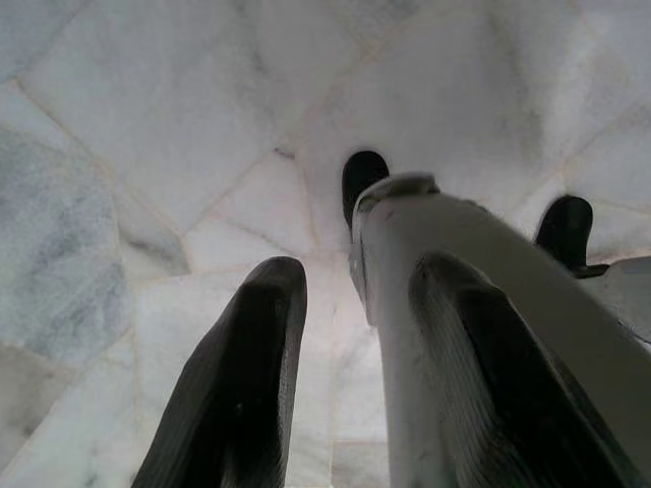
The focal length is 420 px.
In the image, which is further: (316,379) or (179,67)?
(316,379)

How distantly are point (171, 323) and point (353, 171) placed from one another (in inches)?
14.67

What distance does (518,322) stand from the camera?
70mm

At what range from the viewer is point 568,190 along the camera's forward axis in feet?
2.027

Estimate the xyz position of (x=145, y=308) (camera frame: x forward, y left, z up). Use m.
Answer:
(0.653, 0.287, -0.105)

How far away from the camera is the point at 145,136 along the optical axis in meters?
0.601

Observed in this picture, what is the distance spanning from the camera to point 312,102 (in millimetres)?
590

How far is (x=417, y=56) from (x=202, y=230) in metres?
0.401

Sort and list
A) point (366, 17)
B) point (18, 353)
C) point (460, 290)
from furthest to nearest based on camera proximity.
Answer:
1. point (18, 353)
2. point (366, 17)
3. point (460, 290)

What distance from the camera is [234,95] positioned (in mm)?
589

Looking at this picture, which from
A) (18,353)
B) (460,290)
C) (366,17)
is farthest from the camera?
(18,353)

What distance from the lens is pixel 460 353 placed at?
0.234 ft

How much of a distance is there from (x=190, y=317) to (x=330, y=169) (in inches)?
12.56

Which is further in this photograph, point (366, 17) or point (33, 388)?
point (33, 388)

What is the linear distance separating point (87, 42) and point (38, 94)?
0.346 ft

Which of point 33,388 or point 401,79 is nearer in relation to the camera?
point 401,79

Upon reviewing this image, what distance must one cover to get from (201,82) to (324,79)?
175 mm

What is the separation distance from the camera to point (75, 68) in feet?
1.914

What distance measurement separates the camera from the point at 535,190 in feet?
2.028

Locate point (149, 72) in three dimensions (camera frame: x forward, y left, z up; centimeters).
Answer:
(58.3, 25.3, 24.0)

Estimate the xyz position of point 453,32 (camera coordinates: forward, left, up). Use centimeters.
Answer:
(57.5, -17.5, 29.4)

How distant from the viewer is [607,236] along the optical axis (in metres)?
0.629

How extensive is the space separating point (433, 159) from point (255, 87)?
276 millimetres
